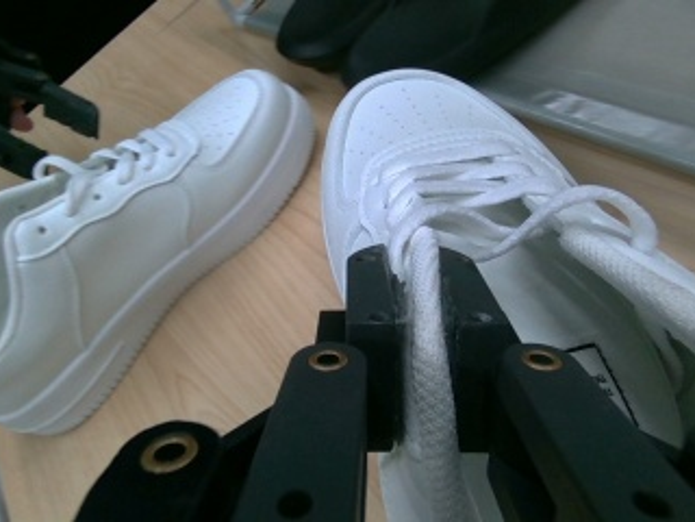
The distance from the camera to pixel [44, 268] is 24.2 cm.
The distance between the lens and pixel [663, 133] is 23.8 cm.
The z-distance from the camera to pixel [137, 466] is 5.4 cm.
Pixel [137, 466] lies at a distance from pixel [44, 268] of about 22.8 cm.
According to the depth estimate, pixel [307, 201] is 31.8 cm from the camera.
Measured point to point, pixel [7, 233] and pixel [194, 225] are 9.0 cm apart.
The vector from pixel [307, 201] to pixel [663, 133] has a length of 20.9 cm.
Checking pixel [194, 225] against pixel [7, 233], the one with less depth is pixel [7, 233].
